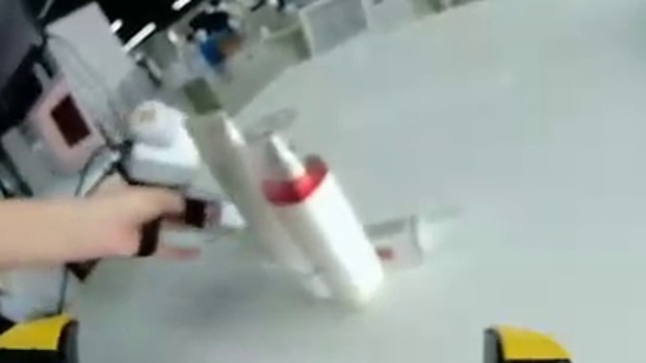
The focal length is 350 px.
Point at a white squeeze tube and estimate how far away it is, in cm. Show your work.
Position in the image: (307, 195)
Endpoints: (290, 235), (347, 200)
Size in the image = √((347 - 290)² + (235 - 200)²) = 67 px
Physical size ≈ 4.6 cm
Distance = focal length · physical size / size in the image = 350 · 4.6 / 67 = 24.0 cm
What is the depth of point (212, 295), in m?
0.384
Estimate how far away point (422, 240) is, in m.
0.274
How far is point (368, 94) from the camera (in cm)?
64.2
